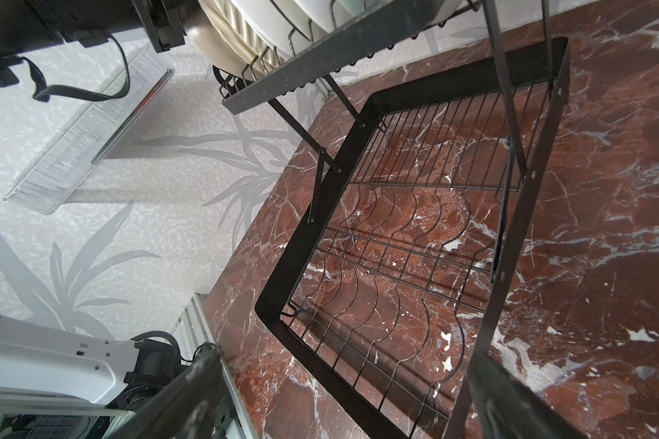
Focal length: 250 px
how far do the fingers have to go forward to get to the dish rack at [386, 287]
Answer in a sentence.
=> The along-axis distance from the fingertips to the dish rack at [386, 287] works out to 19.8 cm.
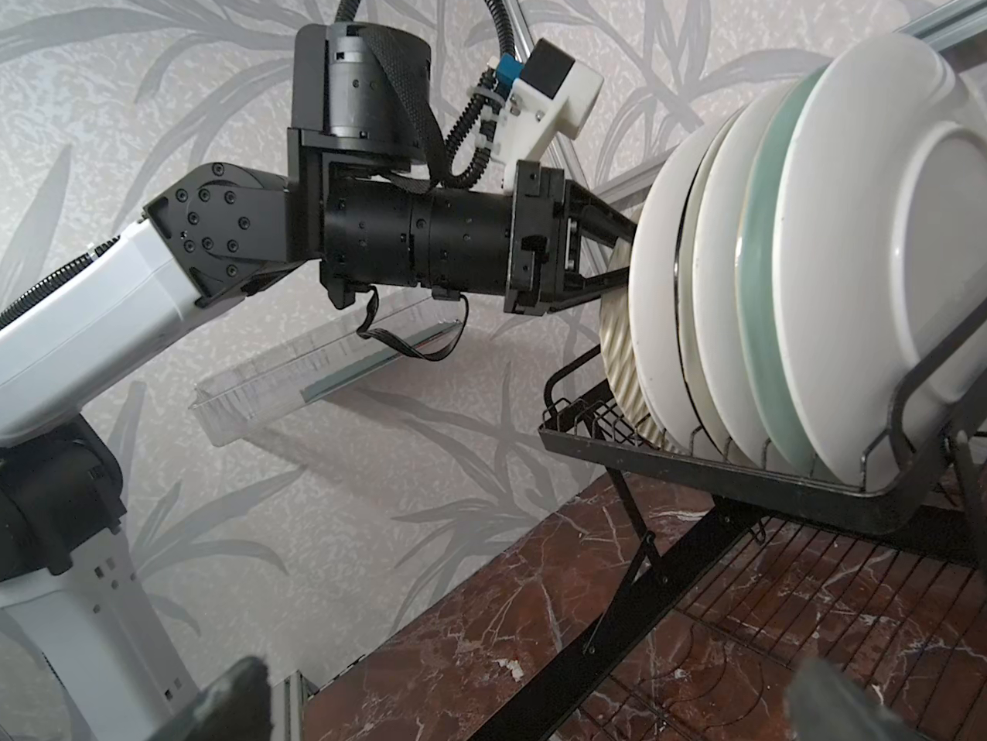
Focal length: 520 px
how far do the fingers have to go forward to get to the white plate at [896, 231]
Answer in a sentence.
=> The along-axis distance from the fingertips to the white plate at [896, 231] works out to 14.5 cm.
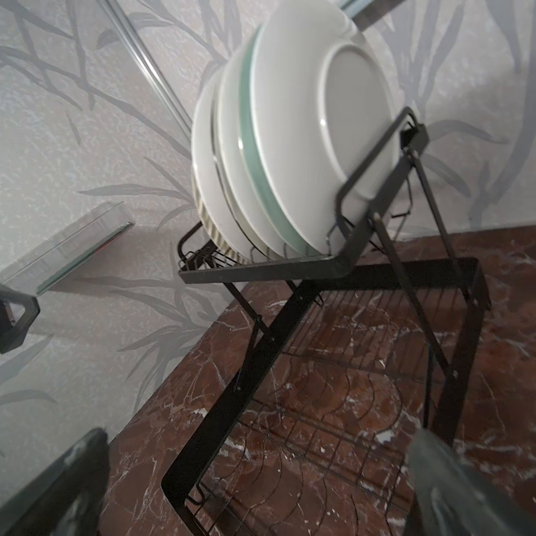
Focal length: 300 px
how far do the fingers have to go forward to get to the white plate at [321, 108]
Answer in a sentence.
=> The along-axis distance from the fingertips to the white plate at [321, 108] works out to 17.0 cm.
